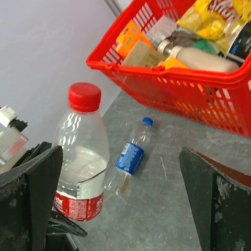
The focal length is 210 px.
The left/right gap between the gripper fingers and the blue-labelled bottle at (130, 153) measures 22 mm to the right.
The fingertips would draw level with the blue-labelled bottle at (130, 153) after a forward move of 212 mm.
